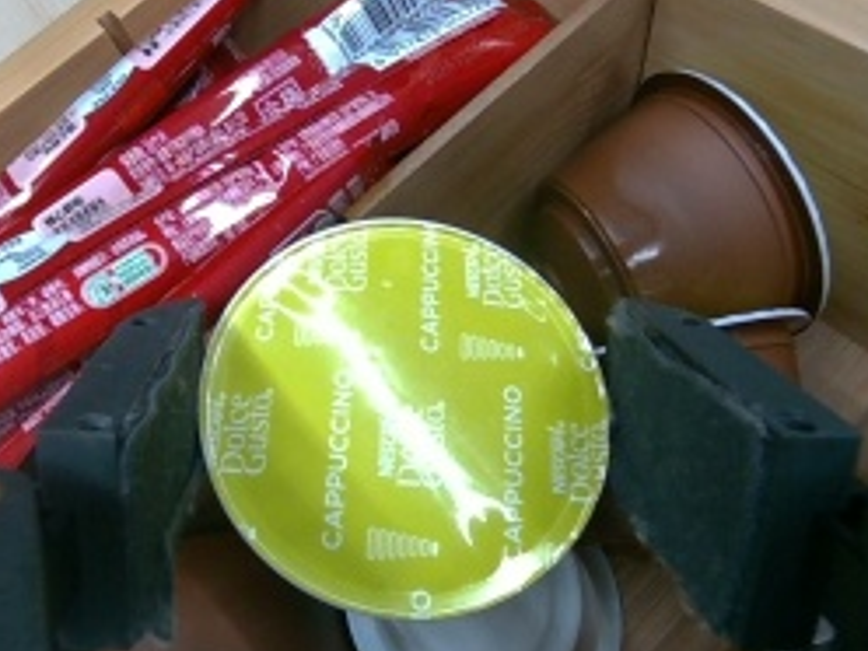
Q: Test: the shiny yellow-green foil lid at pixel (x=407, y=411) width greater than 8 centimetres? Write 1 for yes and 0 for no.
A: 0
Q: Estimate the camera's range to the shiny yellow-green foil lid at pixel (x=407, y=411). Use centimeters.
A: 8.5 centimetres
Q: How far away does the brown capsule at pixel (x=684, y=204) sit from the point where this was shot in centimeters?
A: 12.0 centimetres
